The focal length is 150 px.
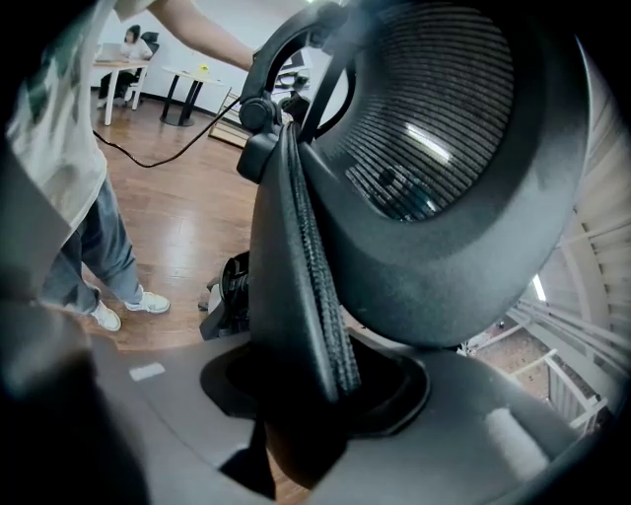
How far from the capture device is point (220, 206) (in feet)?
4.206

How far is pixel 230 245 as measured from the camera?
1.186 m

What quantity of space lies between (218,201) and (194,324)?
3.761 feet

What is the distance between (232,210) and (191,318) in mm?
1064

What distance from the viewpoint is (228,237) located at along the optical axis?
1.206 meters

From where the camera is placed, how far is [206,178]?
1.295m

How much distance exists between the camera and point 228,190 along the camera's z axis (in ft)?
4.720

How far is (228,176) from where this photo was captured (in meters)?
1.532

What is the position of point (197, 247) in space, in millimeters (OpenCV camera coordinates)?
(-943, -53, 971)

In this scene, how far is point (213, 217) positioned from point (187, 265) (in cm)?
52.9

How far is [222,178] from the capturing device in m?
1.451

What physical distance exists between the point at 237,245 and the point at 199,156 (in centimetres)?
134.6

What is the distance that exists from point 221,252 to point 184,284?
0.392 m

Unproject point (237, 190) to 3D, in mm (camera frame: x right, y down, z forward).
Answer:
(-948, -734, 1526)

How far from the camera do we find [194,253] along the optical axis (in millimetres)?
933

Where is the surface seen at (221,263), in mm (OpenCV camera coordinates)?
(-774, 80, 1058)

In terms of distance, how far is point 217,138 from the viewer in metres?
1.700
